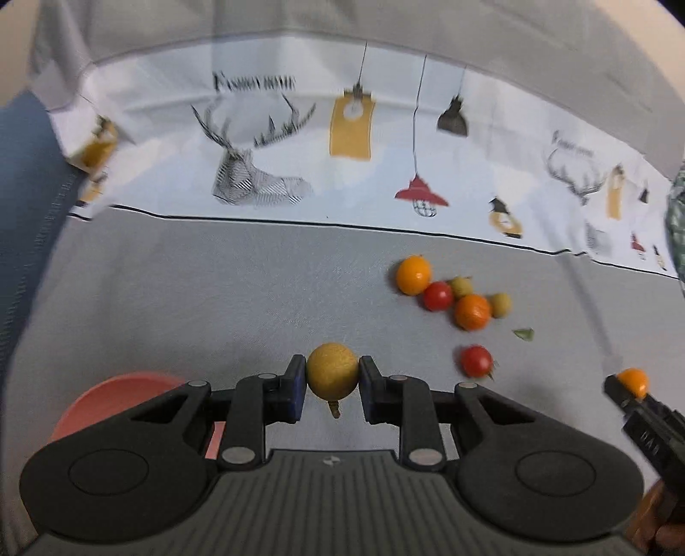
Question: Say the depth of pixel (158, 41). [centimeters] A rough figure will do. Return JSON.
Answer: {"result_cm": 28}

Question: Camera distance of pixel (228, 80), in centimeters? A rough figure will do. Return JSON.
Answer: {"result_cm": 36}

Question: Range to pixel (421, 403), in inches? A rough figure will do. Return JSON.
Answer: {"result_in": 3}

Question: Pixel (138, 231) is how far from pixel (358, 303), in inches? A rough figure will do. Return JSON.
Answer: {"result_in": 10}

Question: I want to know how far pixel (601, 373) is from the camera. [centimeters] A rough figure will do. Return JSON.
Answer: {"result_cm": 31}

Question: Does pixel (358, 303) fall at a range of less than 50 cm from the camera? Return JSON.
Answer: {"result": true}

